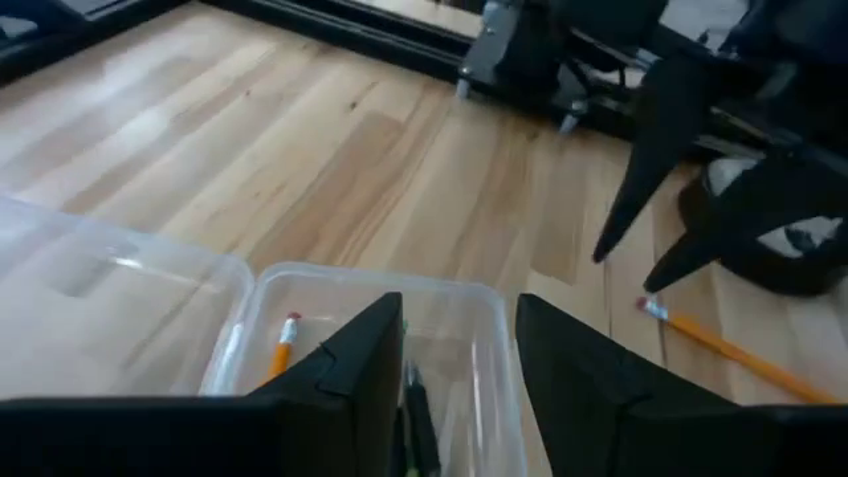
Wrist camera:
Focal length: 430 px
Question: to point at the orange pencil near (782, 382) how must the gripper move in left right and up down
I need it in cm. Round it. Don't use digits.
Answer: Right by twenty-one centimetres; down by eleven centimetres

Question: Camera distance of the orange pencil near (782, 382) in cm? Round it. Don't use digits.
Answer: Twenty-six centimetres

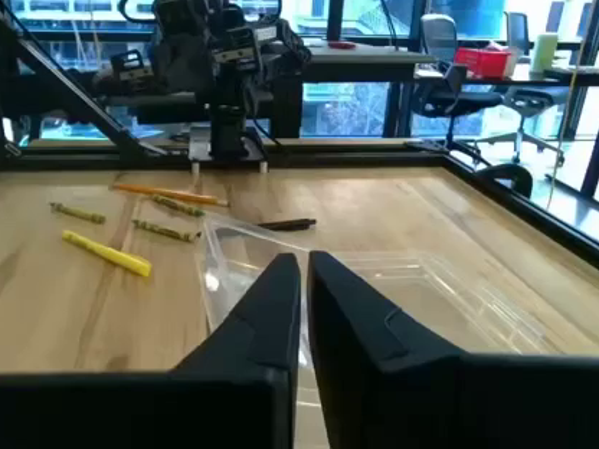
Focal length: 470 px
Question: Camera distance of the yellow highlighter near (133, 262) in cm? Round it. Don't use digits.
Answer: Forty-six centimetres

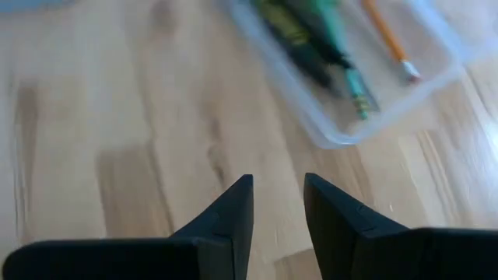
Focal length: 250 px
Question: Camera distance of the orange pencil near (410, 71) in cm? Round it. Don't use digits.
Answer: Twenty centimetres

